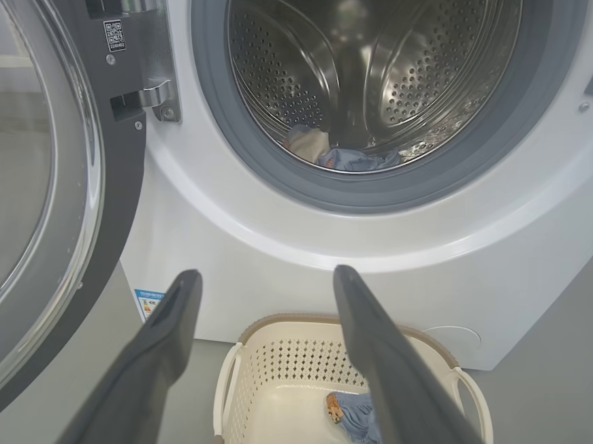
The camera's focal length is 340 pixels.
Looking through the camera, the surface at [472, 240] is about 38 cm away.
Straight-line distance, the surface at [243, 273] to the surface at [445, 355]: 27 cm.
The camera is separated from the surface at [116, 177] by 26 cm.
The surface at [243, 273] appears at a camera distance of 42 cm.
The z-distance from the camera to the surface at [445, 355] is 42 cm.
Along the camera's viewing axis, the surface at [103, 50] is 22 cm out.
